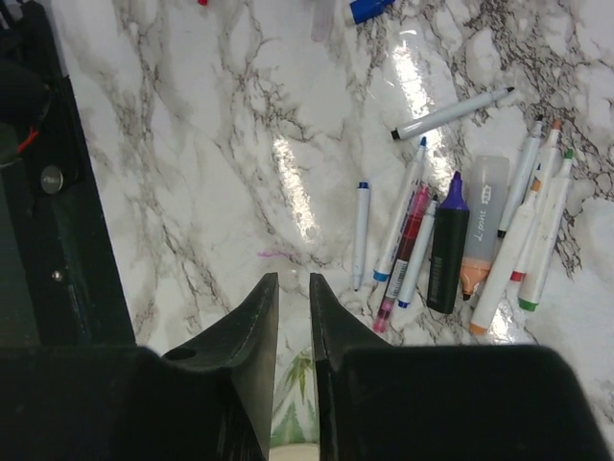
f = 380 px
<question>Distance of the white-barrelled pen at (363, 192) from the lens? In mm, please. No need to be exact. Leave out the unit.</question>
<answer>290</answer>
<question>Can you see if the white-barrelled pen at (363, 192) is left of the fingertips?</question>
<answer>No.</answer>
